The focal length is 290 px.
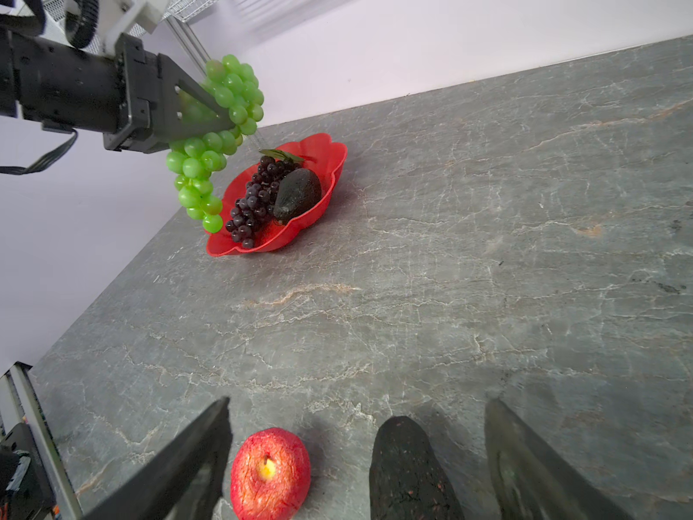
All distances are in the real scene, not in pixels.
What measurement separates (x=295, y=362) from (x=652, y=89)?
0.476 m

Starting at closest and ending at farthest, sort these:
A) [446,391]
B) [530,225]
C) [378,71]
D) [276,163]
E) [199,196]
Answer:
[446,391] < [530,225] < [199,196] < [276,163] < [378,71]

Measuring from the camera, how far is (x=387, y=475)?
17.0 cm

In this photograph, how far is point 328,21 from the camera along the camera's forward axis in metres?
0.554

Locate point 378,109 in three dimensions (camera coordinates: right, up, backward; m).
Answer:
(0.064, 0.281, -0.568)

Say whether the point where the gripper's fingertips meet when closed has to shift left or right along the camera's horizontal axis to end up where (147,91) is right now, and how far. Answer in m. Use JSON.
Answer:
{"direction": "left", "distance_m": 0.161}

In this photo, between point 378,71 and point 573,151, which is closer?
point 573,151

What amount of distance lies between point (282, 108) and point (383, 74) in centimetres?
31.6

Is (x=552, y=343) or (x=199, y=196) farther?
(x=199, y=196)

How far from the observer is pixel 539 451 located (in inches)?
2.72

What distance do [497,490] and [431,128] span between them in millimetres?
454

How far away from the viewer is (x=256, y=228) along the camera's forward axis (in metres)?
0.467

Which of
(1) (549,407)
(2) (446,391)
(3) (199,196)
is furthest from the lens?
(3) (199,196)

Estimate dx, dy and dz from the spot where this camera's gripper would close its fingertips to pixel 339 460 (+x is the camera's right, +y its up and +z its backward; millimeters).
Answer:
(-7, -98, -135)

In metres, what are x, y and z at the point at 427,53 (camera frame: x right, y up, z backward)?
(0.147, 0.349, -0.508)

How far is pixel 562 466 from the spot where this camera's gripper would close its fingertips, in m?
0.056

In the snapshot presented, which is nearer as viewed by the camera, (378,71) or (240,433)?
(240,433)

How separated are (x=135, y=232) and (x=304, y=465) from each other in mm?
724

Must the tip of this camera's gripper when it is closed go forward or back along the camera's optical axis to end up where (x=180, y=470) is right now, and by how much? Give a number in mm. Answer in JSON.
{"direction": "back", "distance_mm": 24}

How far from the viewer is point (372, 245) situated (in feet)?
1.155

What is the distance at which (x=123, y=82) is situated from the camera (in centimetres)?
23.7

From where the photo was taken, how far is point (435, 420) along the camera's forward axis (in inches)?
8.54

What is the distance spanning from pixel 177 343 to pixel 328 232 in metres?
0.251

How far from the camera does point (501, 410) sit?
0.279 ft

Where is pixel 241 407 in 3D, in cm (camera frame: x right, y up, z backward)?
(-10.5, -13.8, -30.0)

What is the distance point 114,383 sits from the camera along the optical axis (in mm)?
419

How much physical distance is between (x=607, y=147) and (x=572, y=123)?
5.6 centimetres
